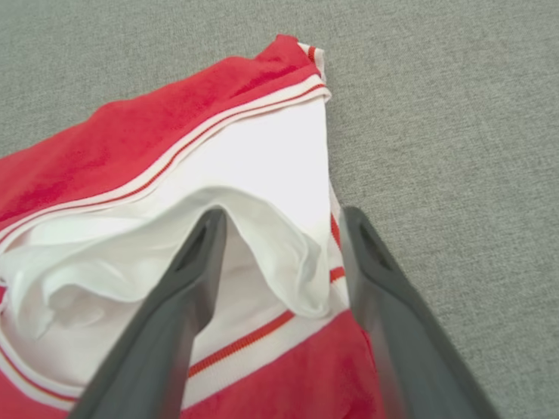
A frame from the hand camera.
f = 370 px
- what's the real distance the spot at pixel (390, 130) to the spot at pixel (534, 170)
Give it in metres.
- ~0.064m
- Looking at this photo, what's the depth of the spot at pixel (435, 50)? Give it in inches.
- ~7.6in
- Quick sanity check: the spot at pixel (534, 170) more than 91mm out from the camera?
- yes
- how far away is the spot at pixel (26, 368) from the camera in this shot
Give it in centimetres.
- ~12.9cm
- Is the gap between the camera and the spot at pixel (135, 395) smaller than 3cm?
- no
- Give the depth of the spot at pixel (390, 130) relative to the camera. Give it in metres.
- ~0.178m
